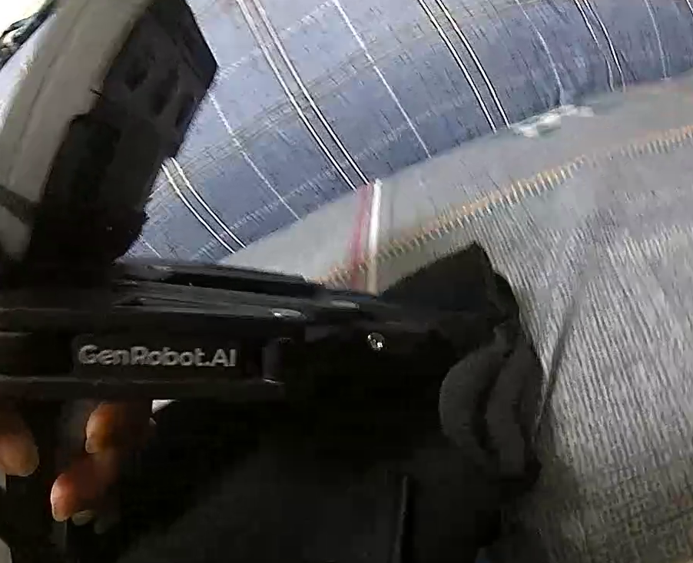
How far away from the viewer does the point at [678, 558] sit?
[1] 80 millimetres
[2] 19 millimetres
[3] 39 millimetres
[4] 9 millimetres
1
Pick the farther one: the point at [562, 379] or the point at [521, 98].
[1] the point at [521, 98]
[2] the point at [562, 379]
1
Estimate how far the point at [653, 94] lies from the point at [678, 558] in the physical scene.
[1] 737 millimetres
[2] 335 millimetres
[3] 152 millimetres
2
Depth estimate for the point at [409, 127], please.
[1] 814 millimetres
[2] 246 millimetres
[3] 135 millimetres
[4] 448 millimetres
4
